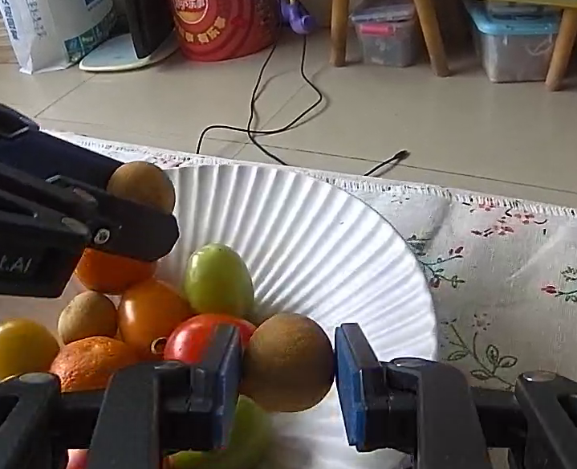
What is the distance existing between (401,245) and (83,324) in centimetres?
12.6

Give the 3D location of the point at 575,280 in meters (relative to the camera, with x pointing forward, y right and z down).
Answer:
(0.242, 0.126, 0.022)

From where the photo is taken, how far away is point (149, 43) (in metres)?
1.340

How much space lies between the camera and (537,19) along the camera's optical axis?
3.218ft

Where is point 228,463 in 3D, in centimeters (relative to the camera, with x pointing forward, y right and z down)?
(16.9, -1.8, 6.9)

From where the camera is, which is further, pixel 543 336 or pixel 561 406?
pixel 543 336

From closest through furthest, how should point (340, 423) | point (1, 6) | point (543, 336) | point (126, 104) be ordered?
point (340, 423) → point (543, 336) → point (126, 104) → point (1, 6)

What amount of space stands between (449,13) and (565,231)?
0.930m

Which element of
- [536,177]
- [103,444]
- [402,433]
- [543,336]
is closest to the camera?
[103,444]

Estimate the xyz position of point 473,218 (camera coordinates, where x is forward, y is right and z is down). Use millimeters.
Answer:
(281, 89, -7)

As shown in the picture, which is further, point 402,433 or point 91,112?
point 91,112

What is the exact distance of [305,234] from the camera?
24.8 centimetres

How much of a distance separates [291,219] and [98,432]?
0.185m

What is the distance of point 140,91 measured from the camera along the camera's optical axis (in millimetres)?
1288

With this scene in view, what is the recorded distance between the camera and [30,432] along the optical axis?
73mm

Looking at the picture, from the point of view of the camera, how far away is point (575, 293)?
0.779 ft

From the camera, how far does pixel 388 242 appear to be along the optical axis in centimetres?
22.1

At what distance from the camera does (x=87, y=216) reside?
0.154m

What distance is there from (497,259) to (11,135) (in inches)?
8.10

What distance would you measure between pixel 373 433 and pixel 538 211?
0.215 metres

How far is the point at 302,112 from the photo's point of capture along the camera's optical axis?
1.088 metres

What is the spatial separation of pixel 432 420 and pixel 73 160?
0.506 feet
